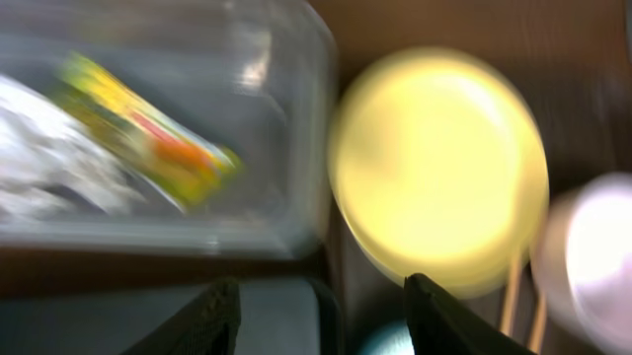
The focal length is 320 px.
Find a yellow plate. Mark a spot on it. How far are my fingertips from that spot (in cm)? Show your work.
Where the fingertips would meet: at (315, 291), depth ≈ 9.5 cm
Yellow plate: at (437, 162), depth ≈ 27.4 cm
Forward = object depth − fingertip depth = 27.4 − 9.5 = 17.9 cm
Right of the fingertips ≈ 10.3 cm
Down from the fingertips ≈ -4.7 cm
Straight-line distance = √(forward² + right² + down²) = √(17.9² + 10.3² + (-4.7)²) = 21.2 cm
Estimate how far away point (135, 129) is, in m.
0.23
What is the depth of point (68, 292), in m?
0.23
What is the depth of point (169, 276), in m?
0.23
